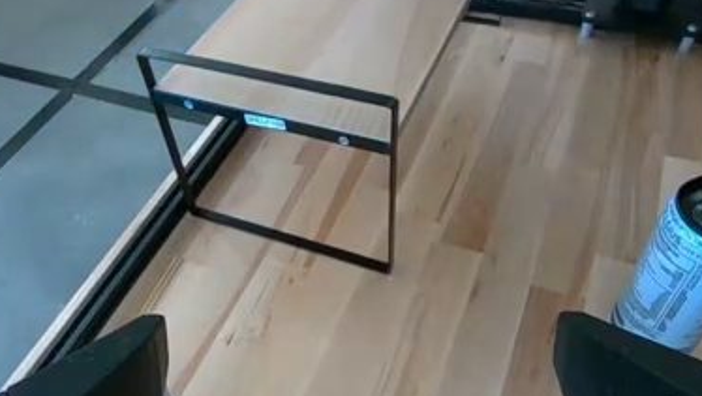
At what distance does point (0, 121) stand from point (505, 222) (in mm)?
2014

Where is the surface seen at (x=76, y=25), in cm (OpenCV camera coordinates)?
(-111.6, -69.9, 243.1)

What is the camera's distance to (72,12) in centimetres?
251.2

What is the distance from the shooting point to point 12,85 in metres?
2.171

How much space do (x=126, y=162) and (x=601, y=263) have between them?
1.632 metres

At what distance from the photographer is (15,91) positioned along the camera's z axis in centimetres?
214.4

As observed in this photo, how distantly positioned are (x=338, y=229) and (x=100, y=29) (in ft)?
7.289

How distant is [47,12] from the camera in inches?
99.15

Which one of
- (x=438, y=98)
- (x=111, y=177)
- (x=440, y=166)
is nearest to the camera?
(x=440, y=166)

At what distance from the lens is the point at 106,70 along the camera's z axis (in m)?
2.219

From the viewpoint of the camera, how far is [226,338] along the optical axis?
0.479m

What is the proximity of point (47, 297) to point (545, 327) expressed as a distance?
4.631 ft

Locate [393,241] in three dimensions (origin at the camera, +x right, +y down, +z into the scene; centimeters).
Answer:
(3.5, 3.7, 51.5)

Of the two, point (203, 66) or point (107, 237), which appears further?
point (107, 237)

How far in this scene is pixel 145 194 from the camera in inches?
69.45

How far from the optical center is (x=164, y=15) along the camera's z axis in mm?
2463

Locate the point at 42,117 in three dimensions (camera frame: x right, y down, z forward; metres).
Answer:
(-1.063, -0.278, 2.037)

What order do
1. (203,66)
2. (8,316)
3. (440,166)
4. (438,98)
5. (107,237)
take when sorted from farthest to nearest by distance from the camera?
1. (107,237)
2. (8,316)
3. (438,98)
4. (440,166)
5. (203,66)

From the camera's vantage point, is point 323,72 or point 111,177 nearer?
point 323,72

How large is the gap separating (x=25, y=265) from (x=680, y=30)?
1582 millimetres

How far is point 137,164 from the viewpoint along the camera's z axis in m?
1.857

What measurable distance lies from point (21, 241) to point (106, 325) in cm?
137.6

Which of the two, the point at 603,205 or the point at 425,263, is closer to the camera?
the point at 425,263
